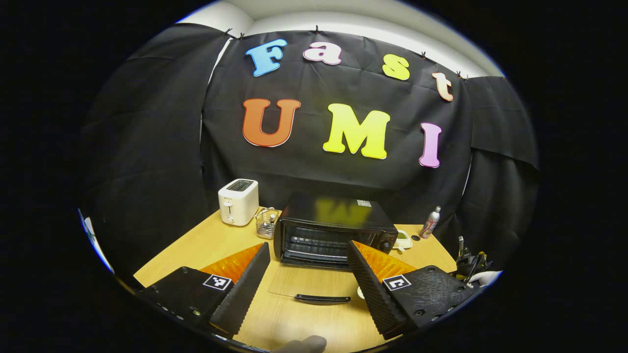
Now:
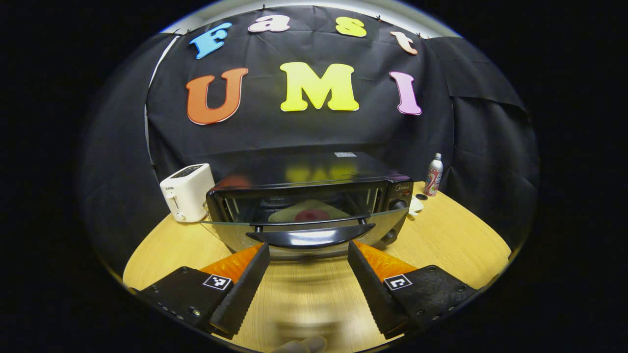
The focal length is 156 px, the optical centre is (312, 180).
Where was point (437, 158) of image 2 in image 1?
[437, 210]
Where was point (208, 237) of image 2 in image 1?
[250, 240]
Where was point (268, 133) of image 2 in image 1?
[309, 166]
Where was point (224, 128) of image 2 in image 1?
[273, 152]
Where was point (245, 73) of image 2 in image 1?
[298, 106]
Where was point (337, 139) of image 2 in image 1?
[362, 182]
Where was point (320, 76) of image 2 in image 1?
[360, 122]
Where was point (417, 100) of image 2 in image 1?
[438, 153]
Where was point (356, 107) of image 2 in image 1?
[384, 156]
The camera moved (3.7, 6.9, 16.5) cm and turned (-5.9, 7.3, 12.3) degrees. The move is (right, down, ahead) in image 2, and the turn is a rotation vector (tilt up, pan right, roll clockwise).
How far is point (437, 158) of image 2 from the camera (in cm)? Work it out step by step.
Match in image 1: (437, 210)
Lens distortion: too large to triangulate
Depth by eye ≈ 41.7 cm
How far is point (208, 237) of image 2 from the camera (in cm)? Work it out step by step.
Match in image 1: (250, 240)
Lens distortion: too large to triangulate
Depth by eye ≈ 31.1 cm
